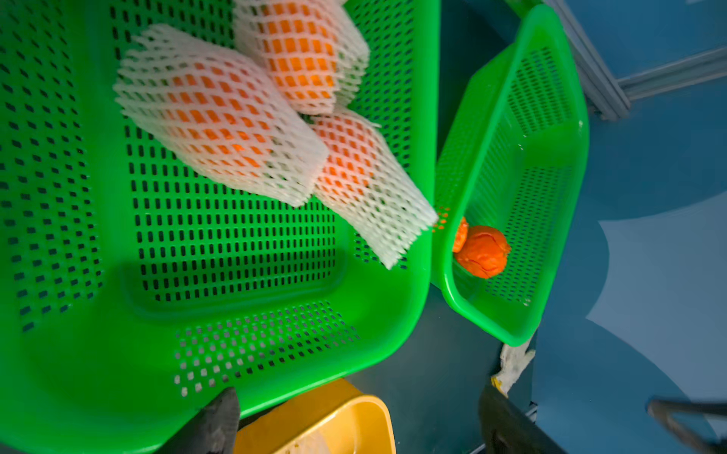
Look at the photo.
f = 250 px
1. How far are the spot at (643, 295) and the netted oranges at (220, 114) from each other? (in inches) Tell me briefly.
roughly 30.3 inches
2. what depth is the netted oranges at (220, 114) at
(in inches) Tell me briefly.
6.1 inches or so.
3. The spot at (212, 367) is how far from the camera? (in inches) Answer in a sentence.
It's 6.8 inches away.
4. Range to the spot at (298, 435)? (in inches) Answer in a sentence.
It's about 8.8 inches away.
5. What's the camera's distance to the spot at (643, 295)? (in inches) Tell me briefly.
About 20.2 inches.
